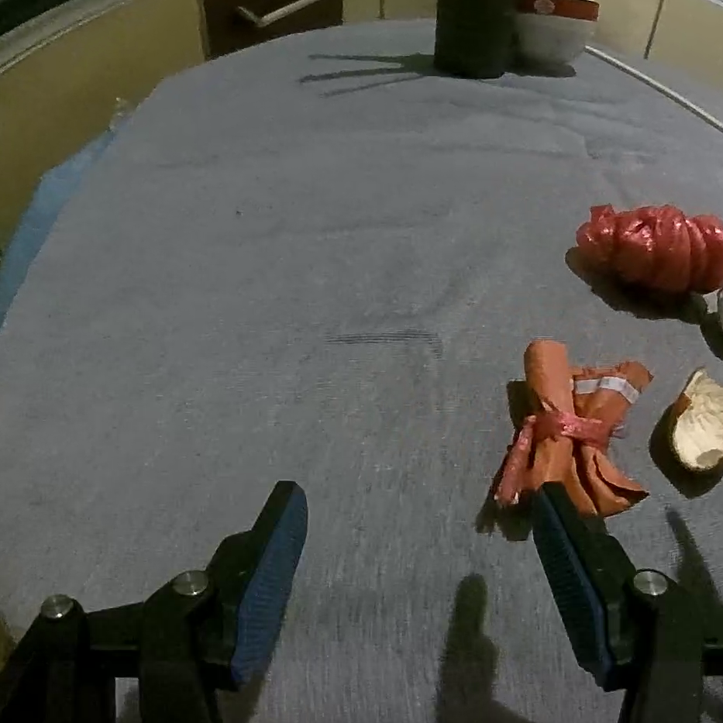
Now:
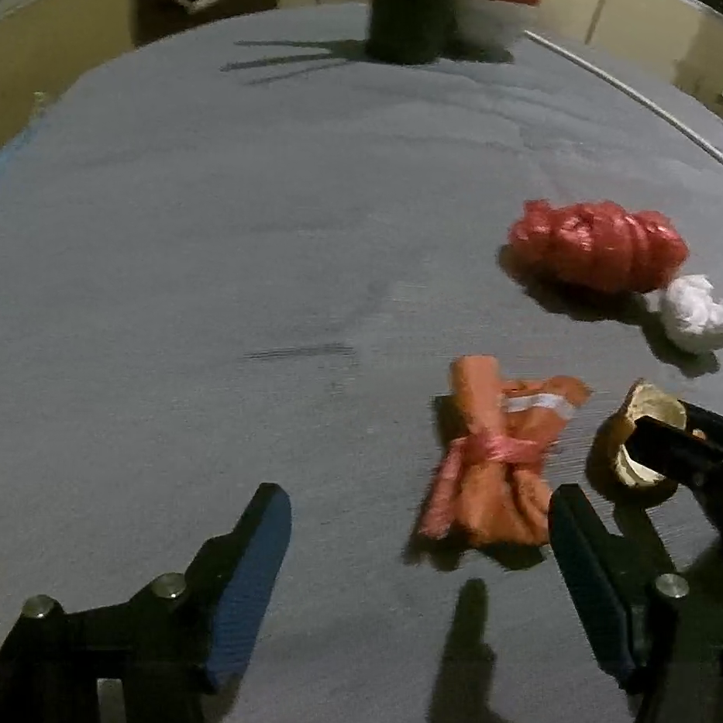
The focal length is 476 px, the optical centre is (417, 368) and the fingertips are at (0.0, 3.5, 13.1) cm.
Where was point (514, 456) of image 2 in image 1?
[582, 432]
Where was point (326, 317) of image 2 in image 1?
[407, 307]
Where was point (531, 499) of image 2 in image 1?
[598, 473]
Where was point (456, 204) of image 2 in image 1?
[527, 209]
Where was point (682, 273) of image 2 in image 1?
out of view
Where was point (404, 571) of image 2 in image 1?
[476, 538]
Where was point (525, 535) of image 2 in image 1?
[591, 506]
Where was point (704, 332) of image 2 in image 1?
out of view
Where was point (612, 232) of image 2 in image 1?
[672, 234]
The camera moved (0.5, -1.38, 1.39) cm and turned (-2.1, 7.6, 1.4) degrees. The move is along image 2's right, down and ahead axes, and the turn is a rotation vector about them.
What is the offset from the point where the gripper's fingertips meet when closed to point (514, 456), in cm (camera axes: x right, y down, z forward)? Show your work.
In image 1: (582, 432)
Lens distortion: small
Without the rotation = (582, 432) rotated by (2.1, -7.6, -1.4) degrees = (515, 409)
Disparity in y = 409 − 456 = -47 px
Pixels from centre = 409 − 368 = 41 px
Depth = (focal length × move down − pixels from centre × move ahead) ÷ disparity = (476 × (-1.38) − 41 × 1.39) ÷ (-47) = (-656.88 − 56.99) ÷ (-47) = -713.87 ÷ (-47) = 15.2 cm
Right of the camera = (x − centre x) × depth ÷ focal length = (514 − 417) × 15.2 ÷ 476 = 3.1 cm
Down from the camera = (y − centre y) × depth ÷ focal length = (456 − 368) × 15.2 ÷ 476 = 2.8 cm
From the fingertips = (right, down, depth) − fingertips = (3.1, 2.8, 15.2) − (0.0, 3.5, 13.1) = (3.1, -0.7, 2.1) cm
Between the fingers? no
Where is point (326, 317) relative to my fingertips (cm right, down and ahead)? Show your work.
In image 1: (407, 307)
Lens distortion: small
Without the rotation = (407, 307) rotated by (2.1, -7.6, -1.4) degrees = (341, 289)
Disparity in y = 289 − 317 = -28 px
Pixels from centre = 289 − 368 = -79 px
Depth = (focal length × move down − pixels from centre × move ahead) ÷ disparity = (476 × (-1.38) − (-79) × 1.39) ÷ (-28) = (-656.88 − (-109.81)) ÷ (-28) = -547.07 ÷ (-28) = 19.5 cm
Right of the camera = (x − centre x) × depth ÷ focal length = (326 − 417) × 19.5 ÷ 476 = -3.7 cm
Down from the camera = (y − centre y) × depth ÷ focal length = (317 − 368) × 19.5 ÷ 476 = -2.1 cm
From the fingertips = (right, down, depth) − fingertips = (-3.7, -2.1, 19.5) − (0.0, 3.5, 13.1) = (-3.7, -5.6, 6.4) cm
Between the fingers? no
